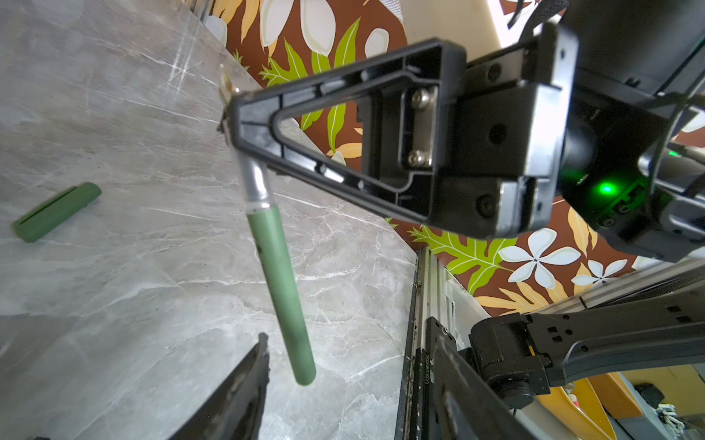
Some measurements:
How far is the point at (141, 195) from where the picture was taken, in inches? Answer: That's 9.6 in.
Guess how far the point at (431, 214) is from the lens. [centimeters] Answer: The point at (431, 214) sits about 10.1 cm away.
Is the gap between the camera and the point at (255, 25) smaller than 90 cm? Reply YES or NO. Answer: YES
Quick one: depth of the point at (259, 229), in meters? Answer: Estimated at 0.090 m.
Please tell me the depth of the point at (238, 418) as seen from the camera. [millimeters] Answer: Its depth is about 70 mm.
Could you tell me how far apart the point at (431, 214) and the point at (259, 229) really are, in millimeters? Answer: Close to 67 mm.
